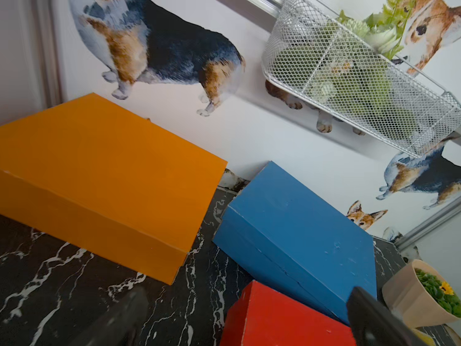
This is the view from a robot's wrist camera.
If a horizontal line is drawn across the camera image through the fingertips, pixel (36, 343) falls below it.
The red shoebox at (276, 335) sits 9 inches from the gripper's fingertips.
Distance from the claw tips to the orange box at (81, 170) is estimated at 14 inches.
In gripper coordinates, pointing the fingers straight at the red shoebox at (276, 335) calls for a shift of 1 inch to the right and 8 inches down.
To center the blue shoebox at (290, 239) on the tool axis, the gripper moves 3 inches to the right and 8 inches down.
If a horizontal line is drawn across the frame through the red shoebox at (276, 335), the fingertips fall above it.
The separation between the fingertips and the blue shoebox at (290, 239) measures 13 inches.
